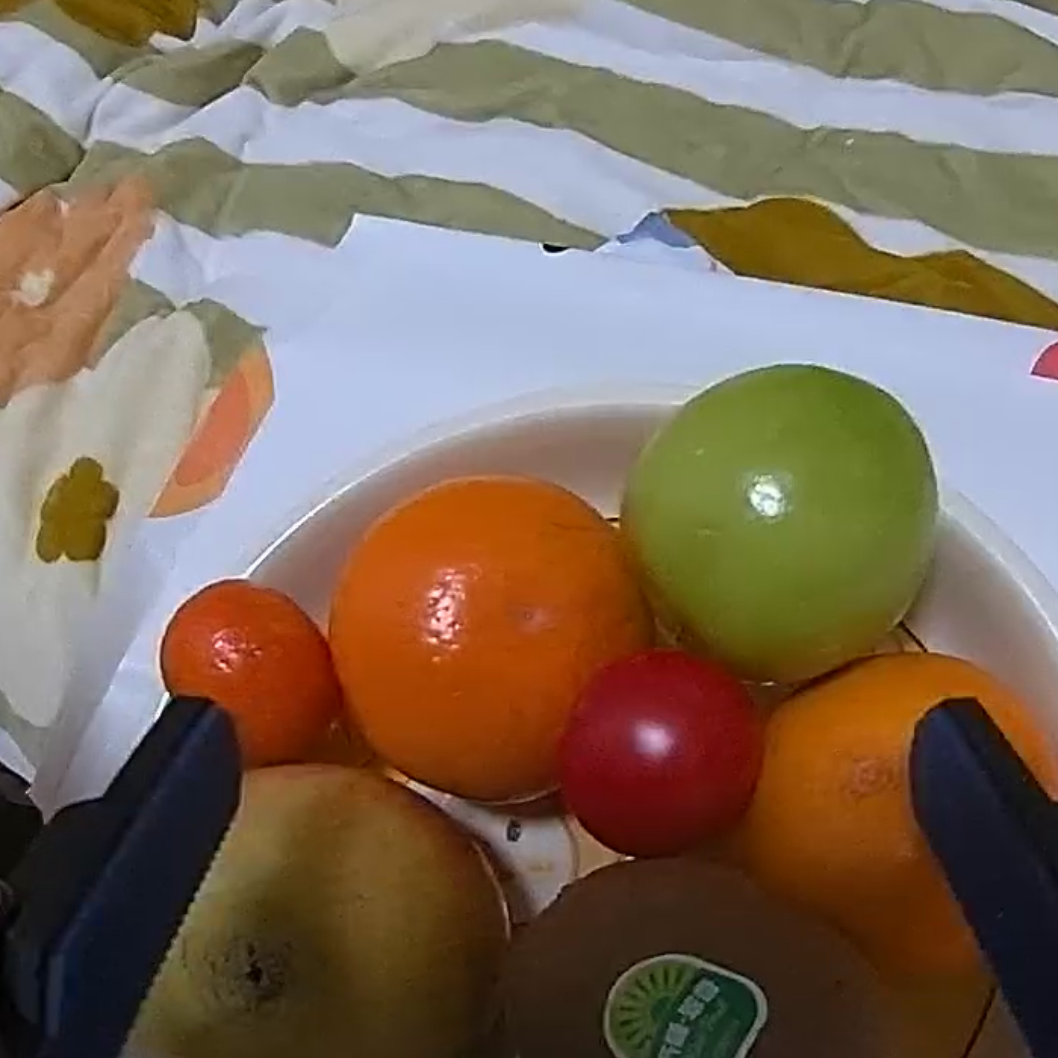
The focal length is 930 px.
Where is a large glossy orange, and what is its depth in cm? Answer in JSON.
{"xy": [489, 637], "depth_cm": 15.4}
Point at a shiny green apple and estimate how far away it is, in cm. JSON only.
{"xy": [780, 519], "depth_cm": 13.8}
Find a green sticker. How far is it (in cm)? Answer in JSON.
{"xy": [693, 1039], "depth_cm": 10.0}
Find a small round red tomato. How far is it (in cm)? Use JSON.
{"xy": [663, 754], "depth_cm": 13.2}
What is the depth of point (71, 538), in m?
0.503
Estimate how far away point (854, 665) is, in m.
0.147
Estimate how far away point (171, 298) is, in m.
0.586
